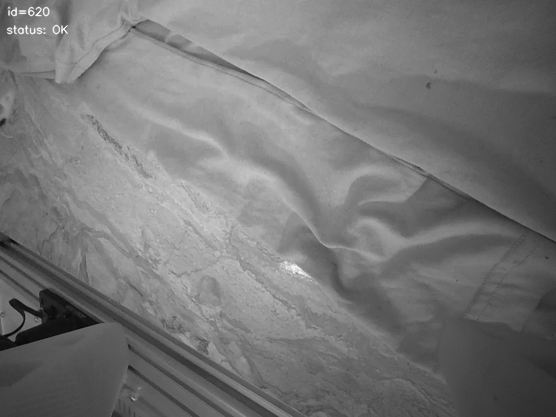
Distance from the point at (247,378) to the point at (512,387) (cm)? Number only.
27.9
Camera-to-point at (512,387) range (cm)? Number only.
6.7
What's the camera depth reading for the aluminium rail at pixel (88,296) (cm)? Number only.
46.1
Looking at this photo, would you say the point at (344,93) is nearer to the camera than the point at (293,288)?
yes
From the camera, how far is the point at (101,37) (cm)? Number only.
32.2
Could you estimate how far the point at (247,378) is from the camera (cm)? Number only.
30.7
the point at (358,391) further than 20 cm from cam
yes
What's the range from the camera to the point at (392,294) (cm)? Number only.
21.8
